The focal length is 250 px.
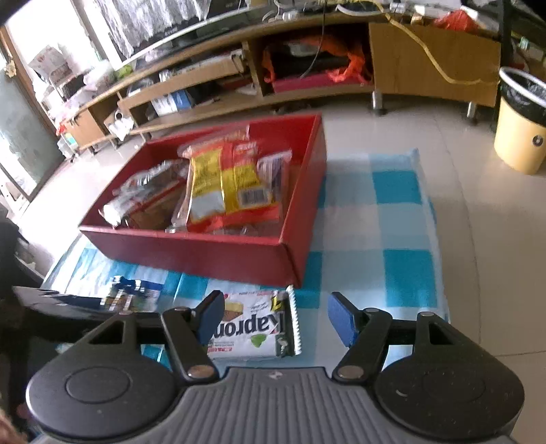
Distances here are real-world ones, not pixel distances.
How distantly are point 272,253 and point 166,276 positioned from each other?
0.150 meters

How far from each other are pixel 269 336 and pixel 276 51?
895 mm

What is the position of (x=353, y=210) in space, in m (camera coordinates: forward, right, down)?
(0.253, 0.081, -0.028)

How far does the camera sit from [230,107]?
86.6 cm

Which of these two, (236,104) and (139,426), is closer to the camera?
(139,426)

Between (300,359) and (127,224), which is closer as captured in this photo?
(300,359)

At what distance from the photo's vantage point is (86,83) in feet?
3.321

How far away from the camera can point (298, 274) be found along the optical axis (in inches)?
7.75

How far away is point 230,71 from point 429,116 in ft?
2.381

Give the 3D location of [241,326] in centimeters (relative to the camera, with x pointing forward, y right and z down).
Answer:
(19.3, -2.6, 7.0)

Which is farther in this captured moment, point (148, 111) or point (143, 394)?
point (148, 111)

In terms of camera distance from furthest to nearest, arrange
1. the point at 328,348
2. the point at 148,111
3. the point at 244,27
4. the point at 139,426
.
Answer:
1. the point at 148,111
2. the point at 244,27
3. the point at 328,348
4. the point at 139,426

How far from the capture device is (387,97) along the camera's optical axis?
33.56 inches

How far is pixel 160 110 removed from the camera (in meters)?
1.026

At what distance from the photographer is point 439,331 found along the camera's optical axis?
69 mm

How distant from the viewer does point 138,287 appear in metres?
0.225

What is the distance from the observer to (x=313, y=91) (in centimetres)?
75.2

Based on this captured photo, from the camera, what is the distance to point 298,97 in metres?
0.781

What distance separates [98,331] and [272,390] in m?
0.060

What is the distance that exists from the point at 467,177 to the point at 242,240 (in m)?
0.698

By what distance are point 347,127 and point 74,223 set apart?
53.36 inches

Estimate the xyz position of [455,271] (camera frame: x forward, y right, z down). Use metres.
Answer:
(0.428, 0.373, 0.068)

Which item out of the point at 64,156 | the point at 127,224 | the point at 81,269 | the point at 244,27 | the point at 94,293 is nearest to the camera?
the point at 127,224
